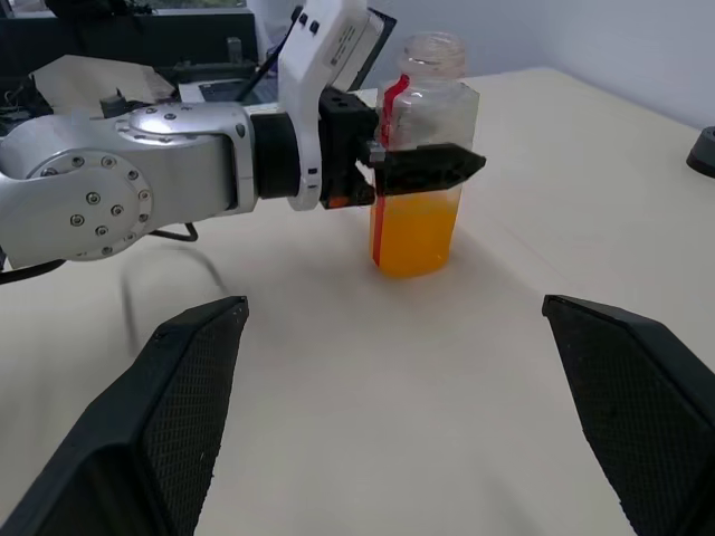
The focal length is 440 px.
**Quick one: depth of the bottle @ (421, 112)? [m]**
0.254

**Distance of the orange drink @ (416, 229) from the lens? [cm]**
29.9

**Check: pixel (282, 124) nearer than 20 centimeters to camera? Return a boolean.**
false

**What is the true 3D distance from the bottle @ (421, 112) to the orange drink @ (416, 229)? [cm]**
7.9

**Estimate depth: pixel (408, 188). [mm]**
270

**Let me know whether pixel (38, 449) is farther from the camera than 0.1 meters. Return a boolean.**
true

